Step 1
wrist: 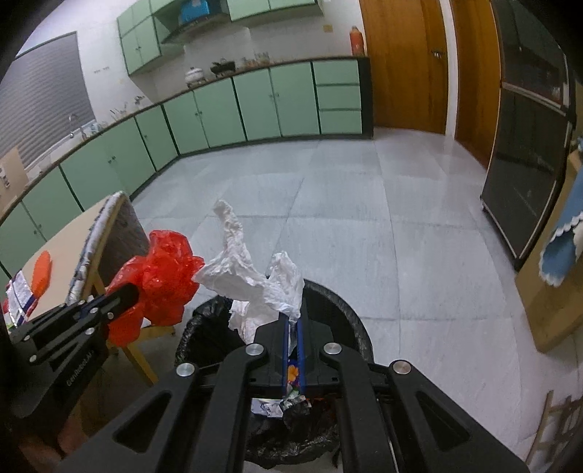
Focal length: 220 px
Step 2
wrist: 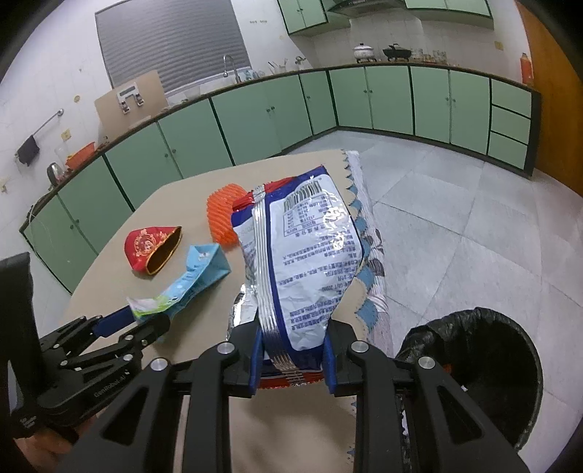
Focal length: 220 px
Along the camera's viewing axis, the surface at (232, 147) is 1629 mm out.
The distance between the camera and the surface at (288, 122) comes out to 1842 mm.
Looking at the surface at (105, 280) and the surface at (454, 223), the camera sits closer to the surface at (105, 280).
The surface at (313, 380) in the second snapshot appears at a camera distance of 98 mm.
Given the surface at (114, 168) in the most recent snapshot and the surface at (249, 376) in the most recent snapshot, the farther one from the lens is the surface at (114, 168) in the most recent snapshot.
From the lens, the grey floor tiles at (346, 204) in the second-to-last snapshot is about 1088 mm away.
